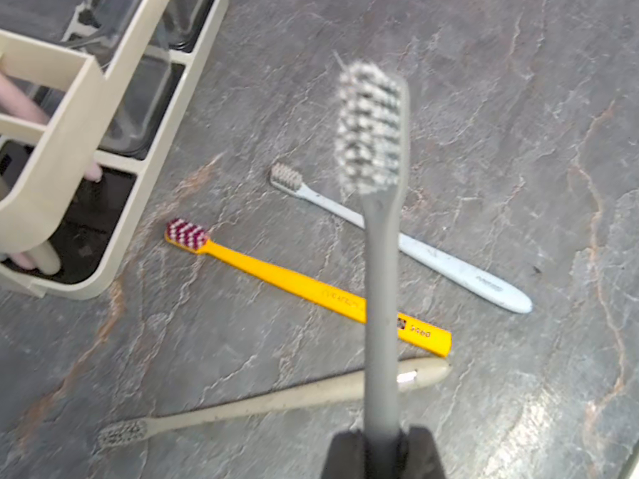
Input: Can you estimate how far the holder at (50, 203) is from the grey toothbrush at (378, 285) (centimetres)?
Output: 15.7cm
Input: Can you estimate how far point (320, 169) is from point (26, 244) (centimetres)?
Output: 17.3cm
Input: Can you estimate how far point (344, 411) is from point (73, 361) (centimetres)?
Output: 14.4cm
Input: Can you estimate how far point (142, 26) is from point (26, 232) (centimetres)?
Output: 10.1cm
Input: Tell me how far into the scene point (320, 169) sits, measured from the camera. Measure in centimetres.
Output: 32.0cm
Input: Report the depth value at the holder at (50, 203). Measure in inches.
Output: 7.6in
